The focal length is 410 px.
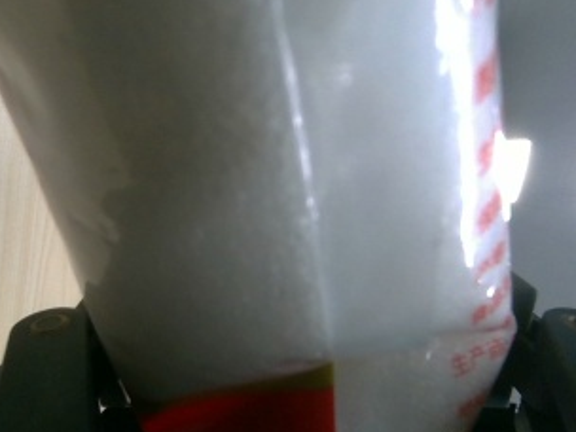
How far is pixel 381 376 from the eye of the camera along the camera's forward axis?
6.9 cm

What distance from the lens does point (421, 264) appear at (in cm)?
6.8

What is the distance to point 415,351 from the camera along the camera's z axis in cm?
7.0

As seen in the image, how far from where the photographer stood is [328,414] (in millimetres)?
68

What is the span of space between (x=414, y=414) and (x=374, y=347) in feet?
0.043

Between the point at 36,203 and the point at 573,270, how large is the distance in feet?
4.716

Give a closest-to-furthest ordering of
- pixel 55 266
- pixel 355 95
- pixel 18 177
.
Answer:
pixel 355 95
pixel 18 177
pixel 55 266

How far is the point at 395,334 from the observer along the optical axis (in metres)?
0.070

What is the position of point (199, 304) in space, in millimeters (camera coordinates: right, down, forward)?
(-13, 13, 61)

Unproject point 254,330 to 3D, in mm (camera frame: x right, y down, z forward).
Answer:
(-5, 18, 64)

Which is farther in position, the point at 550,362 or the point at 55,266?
the point at 55,266

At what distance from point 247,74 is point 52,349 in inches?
2.07

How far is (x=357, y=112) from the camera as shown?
0.057 meters

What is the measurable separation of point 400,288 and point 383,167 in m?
0.020

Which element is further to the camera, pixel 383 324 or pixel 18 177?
pixel 18 177

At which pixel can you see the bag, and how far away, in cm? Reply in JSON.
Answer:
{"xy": [275, 224], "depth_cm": 5.9}

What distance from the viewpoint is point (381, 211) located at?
0.209 ft

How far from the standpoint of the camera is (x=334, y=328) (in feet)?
0.217
